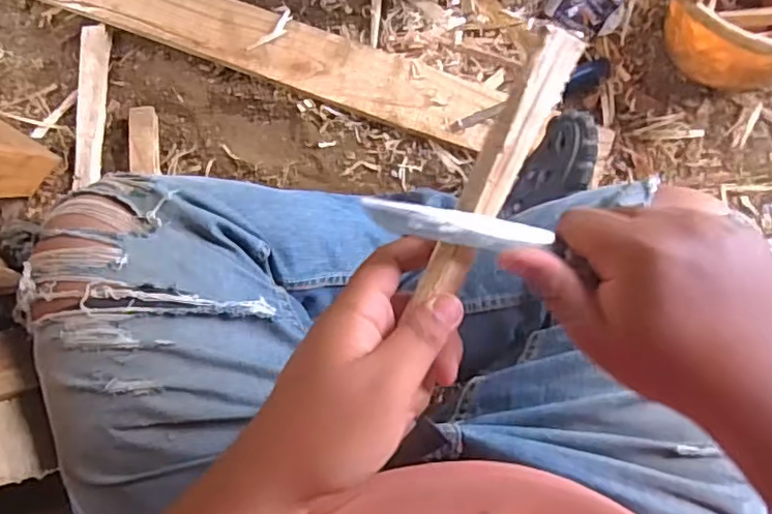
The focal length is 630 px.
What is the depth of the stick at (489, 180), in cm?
34.0
